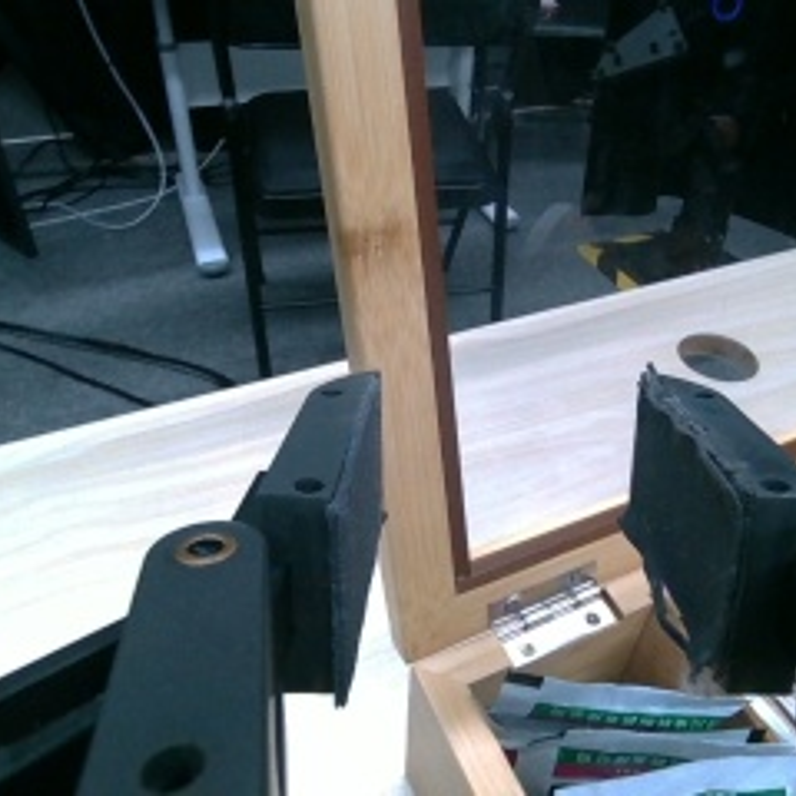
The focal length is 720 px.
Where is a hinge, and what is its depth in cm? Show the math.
Location: (555, 611)
Edge pixels: (538, 586), (564, 644)
Span in pixels = √((564 − 538)² + (644 − 586)²) = 64 px
Physical span ≈ 1.8 cm
Distance = focal length × physical span ÷ span in pixels = 720 × 1.8 ÷ 64 = 20.2 cm
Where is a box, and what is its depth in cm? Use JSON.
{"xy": [452, 572], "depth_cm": 20.3}
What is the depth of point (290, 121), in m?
1.231
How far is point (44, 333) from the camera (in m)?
1.414
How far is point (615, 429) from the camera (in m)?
0.221
